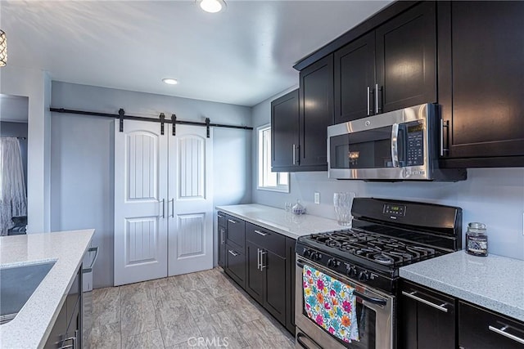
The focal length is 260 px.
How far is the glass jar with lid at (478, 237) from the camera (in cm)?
150.0
